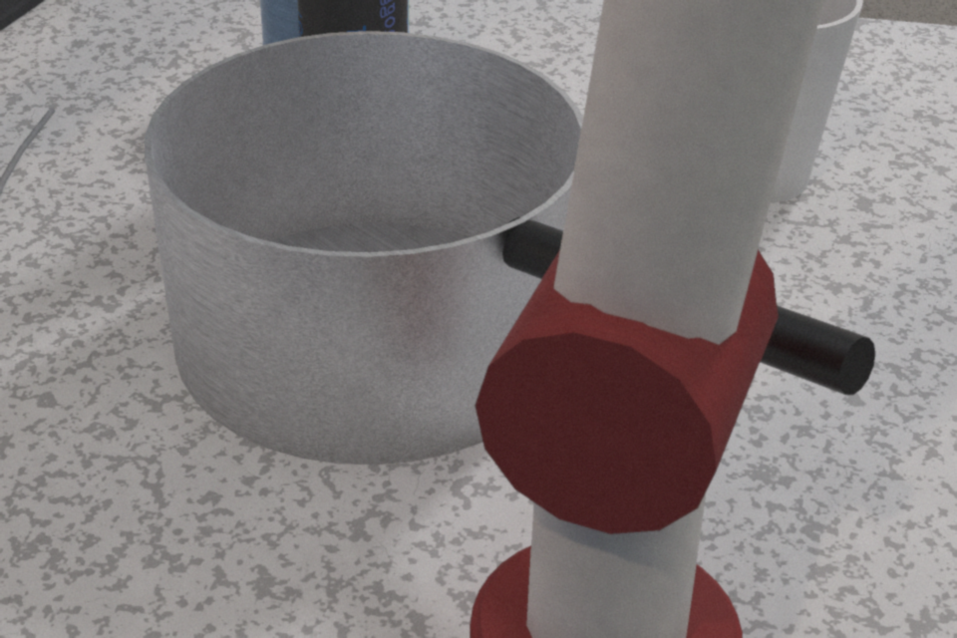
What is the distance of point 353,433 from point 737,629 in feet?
0.647

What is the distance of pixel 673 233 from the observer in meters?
0.460

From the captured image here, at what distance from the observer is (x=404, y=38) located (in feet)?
2.651

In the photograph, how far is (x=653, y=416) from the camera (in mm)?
483

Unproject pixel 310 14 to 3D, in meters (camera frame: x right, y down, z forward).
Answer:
(-0.090, -0.163, 0.863)

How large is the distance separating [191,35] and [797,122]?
412 millimetres

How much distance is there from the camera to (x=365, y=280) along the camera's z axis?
2.158ft

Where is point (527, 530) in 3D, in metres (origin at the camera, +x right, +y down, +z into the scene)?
(0.021, 0.091, 0.690)

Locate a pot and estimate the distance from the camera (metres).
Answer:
(374, 184), 0.858 metres

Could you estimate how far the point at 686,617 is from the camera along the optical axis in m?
0.583

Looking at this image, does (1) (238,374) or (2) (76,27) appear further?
(2) (76,27)

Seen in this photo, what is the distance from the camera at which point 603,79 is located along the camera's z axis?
0.450m

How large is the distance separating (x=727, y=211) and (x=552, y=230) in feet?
0.685

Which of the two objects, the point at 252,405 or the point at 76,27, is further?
the point at 76,27

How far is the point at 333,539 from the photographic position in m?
0.683

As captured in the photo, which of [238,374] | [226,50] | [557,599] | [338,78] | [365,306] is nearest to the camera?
[557,599]

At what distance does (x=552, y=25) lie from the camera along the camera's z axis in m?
1.075

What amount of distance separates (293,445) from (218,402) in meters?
0.042
